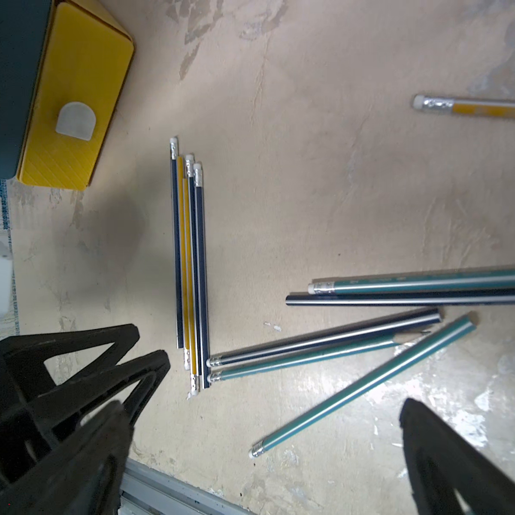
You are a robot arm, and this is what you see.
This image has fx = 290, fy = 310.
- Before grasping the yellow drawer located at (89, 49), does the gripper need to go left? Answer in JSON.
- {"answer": true}
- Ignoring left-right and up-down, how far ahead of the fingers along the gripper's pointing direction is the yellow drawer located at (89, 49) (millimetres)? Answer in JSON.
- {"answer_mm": 272}
